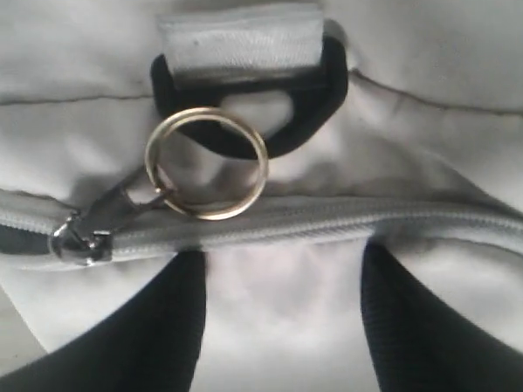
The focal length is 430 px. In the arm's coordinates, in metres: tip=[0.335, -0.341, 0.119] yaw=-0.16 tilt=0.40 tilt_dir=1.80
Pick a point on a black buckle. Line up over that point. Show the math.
Black buckle: pixel (317, 91)
Spot straight below the gripper: (286, 274)
Error right in the picture ~ 0.011 m
Error up in the picture ~ 0.047 m
Picture right, in the arm's axes = (cos(yaw), sin(yaw)) = (cos(-0.16), sin(-0.16)) = (0.987, -0.159)
Picture up, in the arm's axes = (-sin(yaw), cos(yaw)) = (0.159, 0.987)
Move = error right * picture right + error up * picture up = 0.011 * (0.987, -0.159) + 0.047 * (0.159, 0.987) = (0.018, 0.045) m
Target = tip + move = (0.335, -0.341) + (0.018, 0.045) = (0.353, -0.296) m
Length of the move = sqrt(0.018**2 + 0.045**2) = 0.048 m
Lined up before the move (within 0.02 m)? 0.048 >= 0.02, so no
